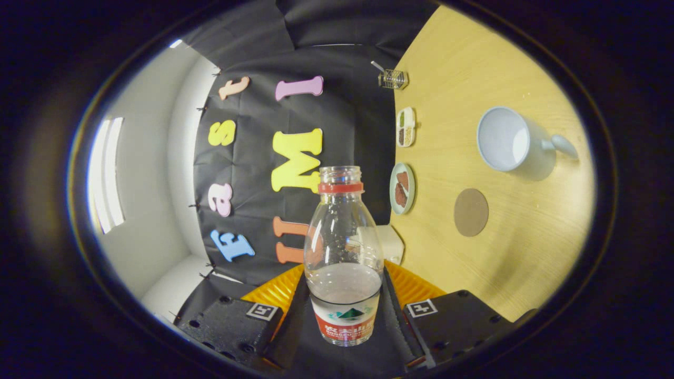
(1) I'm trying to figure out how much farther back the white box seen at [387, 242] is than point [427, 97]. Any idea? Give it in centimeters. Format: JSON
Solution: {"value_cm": 18.6}
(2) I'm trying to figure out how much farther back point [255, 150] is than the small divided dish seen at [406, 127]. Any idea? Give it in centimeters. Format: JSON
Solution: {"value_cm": 32.4}
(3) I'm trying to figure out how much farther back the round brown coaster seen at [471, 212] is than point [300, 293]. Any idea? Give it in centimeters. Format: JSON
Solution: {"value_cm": 14.2}
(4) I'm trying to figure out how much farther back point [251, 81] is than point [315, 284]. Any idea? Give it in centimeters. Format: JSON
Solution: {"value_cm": 67.5}
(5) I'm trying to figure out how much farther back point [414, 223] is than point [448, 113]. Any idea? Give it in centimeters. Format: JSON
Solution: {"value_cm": 21.4}
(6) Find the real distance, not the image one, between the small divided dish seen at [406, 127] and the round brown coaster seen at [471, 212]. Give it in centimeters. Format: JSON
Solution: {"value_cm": 43.4}
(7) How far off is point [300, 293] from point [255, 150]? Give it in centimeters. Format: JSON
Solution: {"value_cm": 97.0}
